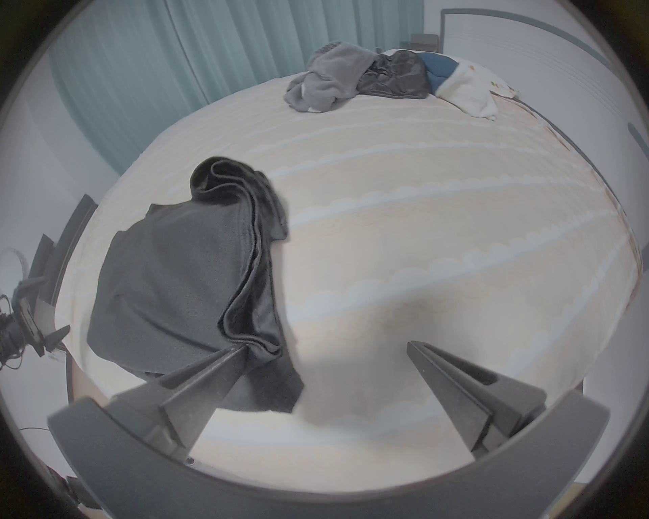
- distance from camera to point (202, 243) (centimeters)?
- 11.9cm
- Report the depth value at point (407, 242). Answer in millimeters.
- 120mm
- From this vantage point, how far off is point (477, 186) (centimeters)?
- 13.5cm
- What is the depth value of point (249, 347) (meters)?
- 0.089m
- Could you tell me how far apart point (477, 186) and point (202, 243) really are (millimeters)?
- 259mm
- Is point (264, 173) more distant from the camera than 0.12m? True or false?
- true
